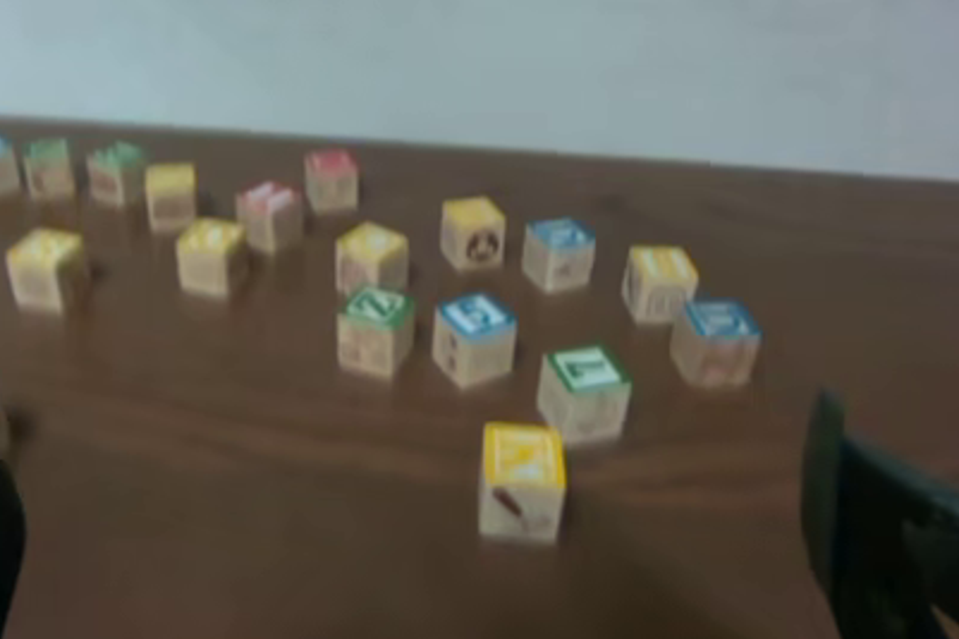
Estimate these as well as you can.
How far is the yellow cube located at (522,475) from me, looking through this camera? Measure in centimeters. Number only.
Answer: 29.0
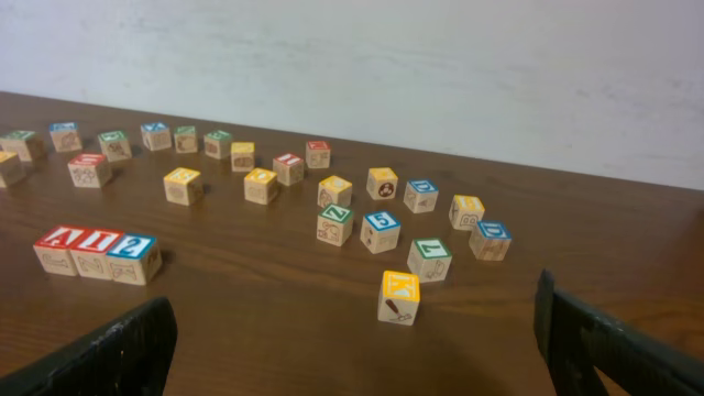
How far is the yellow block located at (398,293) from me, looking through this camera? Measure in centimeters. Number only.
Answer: 29.0
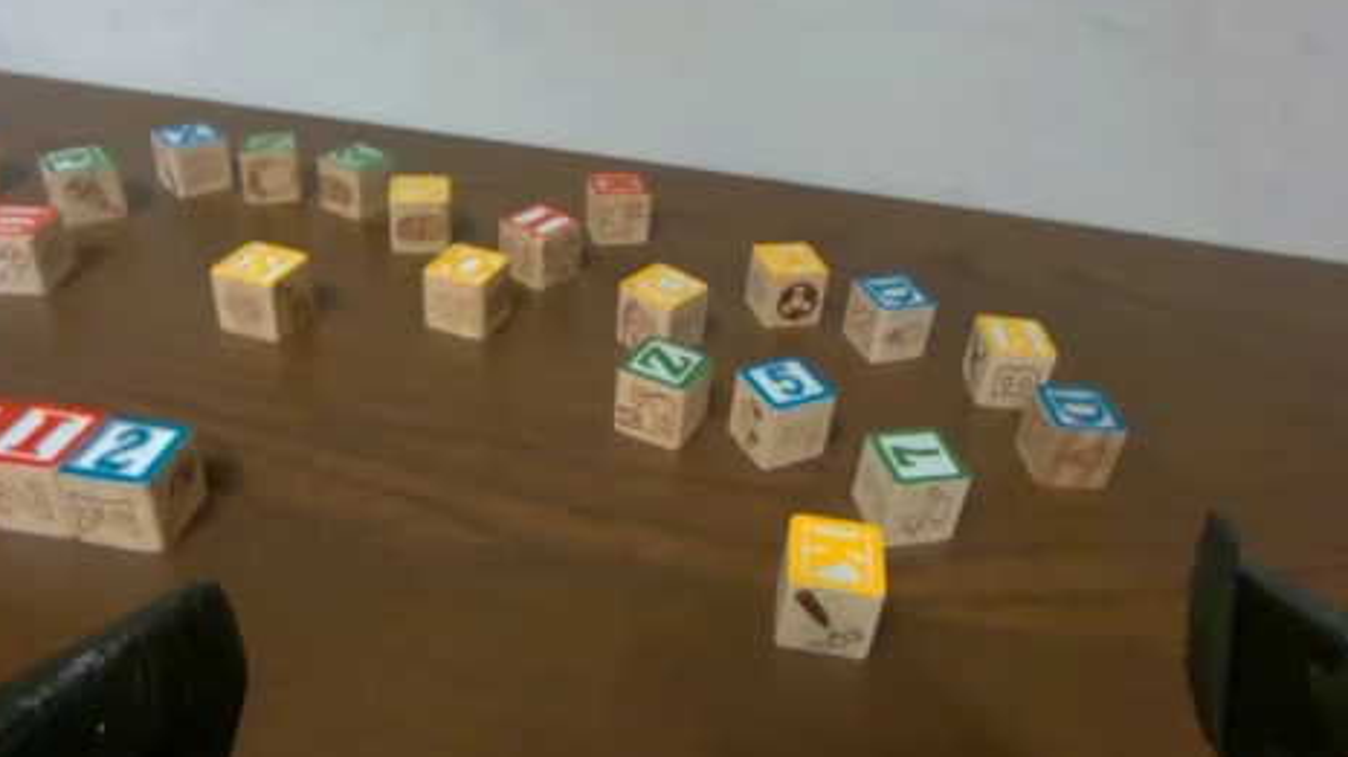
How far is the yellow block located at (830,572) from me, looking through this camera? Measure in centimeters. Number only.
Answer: 29.0
